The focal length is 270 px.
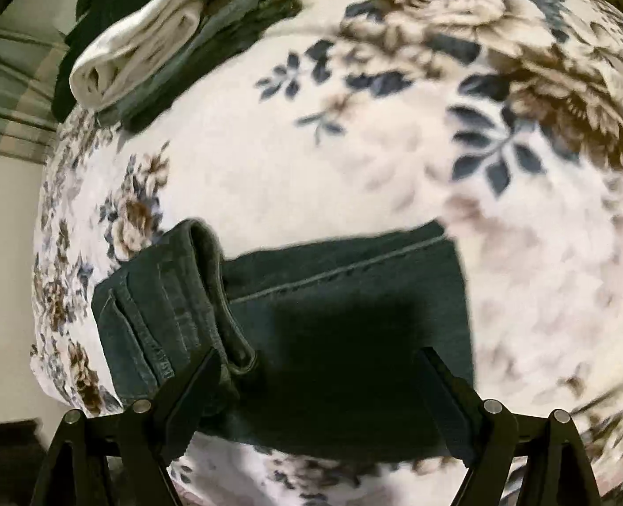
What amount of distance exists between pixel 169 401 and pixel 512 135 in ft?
0.599

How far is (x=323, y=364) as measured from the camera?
13.7 centimetres

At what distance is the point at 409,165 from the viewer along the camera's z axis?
0.123 metres

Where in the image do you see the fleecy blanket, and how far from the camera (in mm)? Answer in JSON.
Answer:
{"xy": [539, 196], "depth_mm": 95}

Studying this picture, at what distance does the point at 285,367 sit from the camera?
145 mm

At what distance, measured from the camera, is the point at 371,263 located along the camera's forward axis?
0.130 metres

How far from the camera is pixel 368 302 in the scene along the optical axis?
0.130 metres

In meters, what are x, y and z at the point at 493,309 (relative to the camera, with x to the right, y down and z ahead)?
(0.083, 0.024, 0.102)

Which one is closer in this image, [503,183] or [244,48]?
[503,183]

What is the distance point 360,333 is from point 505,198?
0.098m

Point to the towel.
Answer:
(137, 59)

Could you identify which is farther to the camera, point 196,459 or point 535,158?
point 196,459

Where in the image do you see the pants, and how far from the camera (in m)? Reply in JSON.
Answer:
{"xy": [344, 329], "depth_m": 0.134}

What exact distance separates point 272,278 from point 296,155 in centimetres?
7.1

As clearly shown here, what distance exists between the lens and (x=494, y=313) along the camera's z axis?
0.102 meters

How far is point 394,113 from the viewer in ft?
0.419

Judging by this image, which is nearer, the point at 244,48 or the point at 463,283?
the point at 463,283

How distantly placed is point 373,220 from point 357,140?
1.77 inches

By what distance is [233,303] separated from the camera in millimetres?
161

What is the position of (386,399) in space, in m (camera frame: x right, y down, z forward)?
(0.039, 0.074, 0.121)
